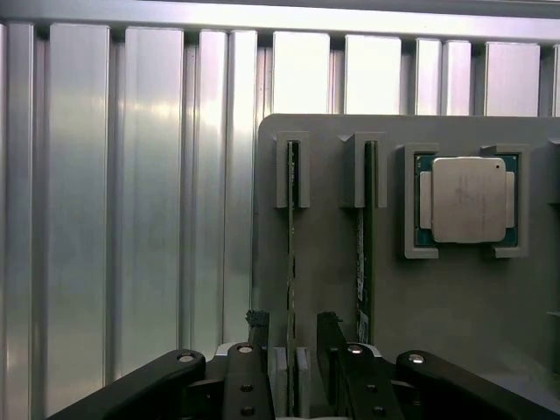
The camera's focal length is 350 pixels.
Query: What does the square silver-capped processor chip seen at (467, 200) measure across? Give it in centimetres. No need to be exact.
Result: about 4 cm
Query: Of the ram seen at (291, 228) and the ribbed aluminium table seen at (131, 219), which sits deeper in the scene?
Result: the ribbed aluminium table
Query: Looking at this photo, what's the depth of the square silver-capped processor chip seen at (467, 200)? Give it in centimetres. No need to be exact.
Result: about 17 cm
Query: I want to know how far the flat grey plastic holder plate seen at (324, 262) is from the camera. Give it in centimetres. No need to be exact.
Result: about 18 cm
